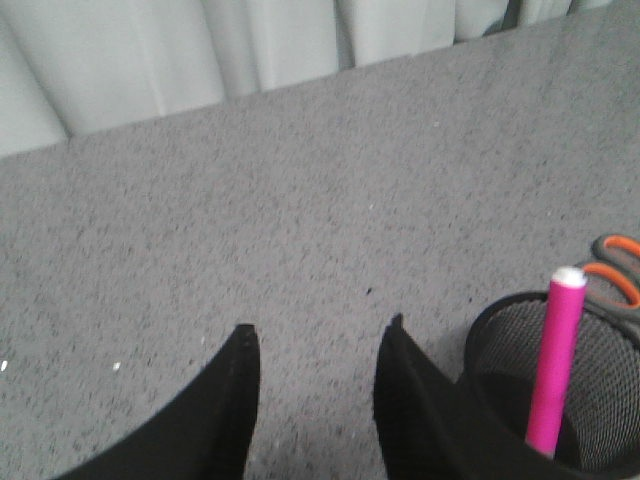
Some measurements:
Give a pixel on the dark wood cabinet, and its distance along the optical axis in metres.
I'd need a view that shows the dark wood cabinet, and this one doesn't.

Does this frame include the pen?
yes

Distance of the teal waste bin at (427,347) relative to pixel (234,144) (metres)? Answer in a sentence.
I can't see the teal waste bin here.

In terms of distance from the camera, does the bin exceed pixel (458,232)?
no

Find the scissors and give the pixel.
(616,272)

